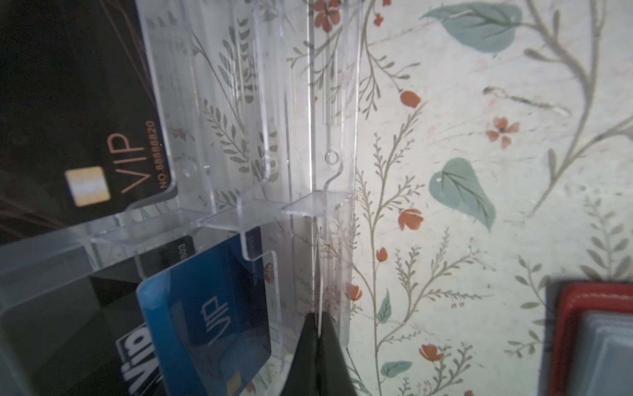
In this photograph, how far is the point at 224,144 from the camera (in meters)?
0.139

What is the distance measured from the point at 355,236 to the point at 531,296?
0.084m

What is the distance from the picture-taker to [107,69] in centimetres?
6.7

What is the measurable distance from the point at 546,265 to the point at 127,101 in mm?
173

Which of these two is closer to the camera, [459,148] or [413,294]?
[459,148]

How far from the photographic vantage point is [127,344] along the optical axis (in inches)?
3.17

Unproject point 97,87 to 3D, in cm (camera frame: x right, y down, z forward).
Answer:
(-6.6, -3.1, 6.6)

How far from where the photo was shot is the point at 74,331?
0.227ft

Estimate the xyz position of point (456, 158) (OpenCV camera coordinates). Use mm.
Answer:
(62, -16, 98)

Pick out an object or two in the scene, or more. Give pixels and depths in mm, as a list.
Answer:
- blue card [205,309]: 89 mm
- black card [86,103]: 65 mm

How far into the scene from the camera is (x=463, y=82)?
90mm

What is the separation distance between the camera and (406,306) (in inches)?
4.98

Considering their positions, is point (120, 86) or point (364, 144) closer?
point (120, 86)

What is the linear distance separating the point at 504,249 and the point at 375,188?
0.206ft

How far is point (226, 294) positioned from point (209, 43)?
0.126 m

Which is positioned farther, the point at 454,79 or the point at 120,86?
the point at 454,79

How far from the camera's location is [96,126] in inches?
2.65

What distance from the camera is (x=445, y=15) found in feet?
0.284
